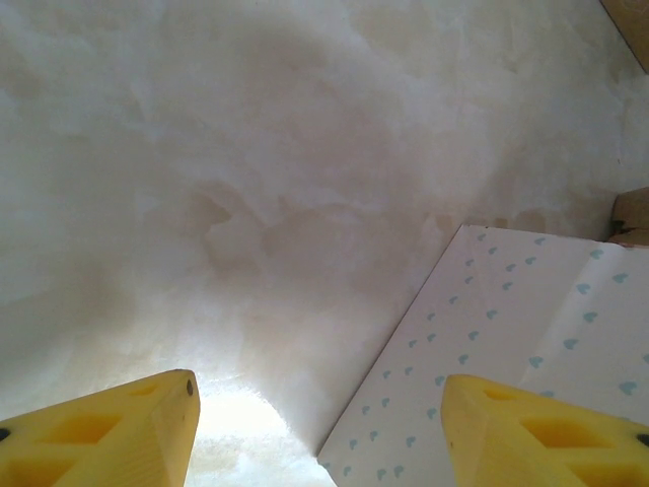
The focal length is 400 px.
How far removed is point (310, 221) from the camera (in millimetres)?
135

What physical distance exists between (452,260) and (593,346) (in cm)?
6.2

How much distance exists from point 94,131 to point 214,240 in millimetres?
43

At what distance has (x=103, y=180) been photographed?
0.10 meters

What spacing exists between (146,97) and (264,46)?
0.04 meters

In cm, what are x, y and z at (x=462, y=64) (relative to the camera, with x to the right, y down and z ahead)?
(5.8, -7.3, 15.9)

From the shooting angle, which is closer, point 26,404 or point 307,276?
point 26,404

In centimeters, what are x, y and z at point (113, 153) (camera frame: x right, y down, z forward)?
(-5.4, -2.5, 10.4)

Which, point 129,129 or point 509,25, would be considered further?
point 509,25

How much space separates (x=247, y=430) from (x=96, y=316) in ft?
0.20

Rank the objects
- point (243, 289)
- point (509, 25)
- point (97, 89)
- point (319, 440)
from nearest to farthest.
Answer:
point (97, 89) → point (243, 289) → point (319, 440) → point (509, 25)

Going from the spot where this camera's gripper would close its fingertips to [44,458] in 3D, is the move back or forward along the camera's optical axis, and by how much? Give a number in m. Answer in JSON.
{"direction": "back", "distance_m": 0.036}

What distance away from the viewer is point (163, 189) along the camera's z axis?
0.366 feet

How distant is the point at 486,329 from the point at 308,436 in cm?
7.4

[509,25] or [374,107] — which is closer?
[374,107]

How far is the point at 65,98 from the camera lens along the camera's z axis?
98mm

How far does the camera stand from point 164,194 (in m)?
0.11

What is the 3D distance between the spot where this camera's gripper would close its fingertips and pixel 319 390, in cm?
5.4

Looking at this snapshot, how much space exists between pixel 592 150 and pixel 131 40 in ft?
0.73

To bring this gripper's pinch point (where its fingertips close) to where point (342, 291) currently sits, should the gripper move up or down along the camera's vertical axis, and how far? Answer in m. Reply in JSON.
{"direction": "up", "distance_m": 0.018}

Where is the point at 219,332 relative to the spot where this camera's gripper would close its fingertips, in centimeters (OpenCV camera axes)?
(-3.1, -0.8, 3.1)

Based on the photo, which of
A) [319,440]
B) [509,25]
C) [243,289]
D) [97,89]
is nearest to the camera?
[97,89]

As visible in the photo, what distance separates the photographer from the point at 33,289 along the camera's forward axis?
0.10 metres

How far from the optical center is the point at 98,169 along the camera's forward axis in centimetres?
10.3

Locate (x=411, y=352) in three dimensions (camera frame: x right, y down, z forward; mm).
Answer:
(34, 39, 147)

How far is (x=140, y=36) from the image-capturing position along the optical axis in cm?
10.4

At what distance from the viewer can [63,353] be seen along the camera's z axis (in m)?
0.10
